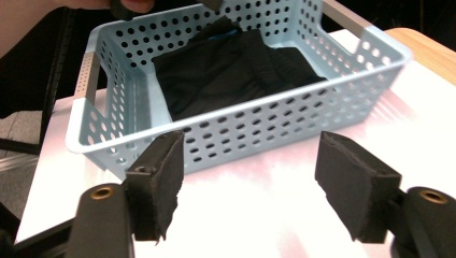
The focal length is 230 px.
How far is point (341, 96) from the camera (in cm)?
21.0
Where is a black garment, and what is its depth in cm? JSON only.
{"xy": [225, 71], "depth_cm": 31.3}
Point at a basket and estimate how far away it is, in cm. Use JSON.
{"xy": [251, 127], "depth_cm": 21.0}
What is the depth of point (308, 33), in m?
0.33
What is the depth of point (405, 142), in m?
0.24
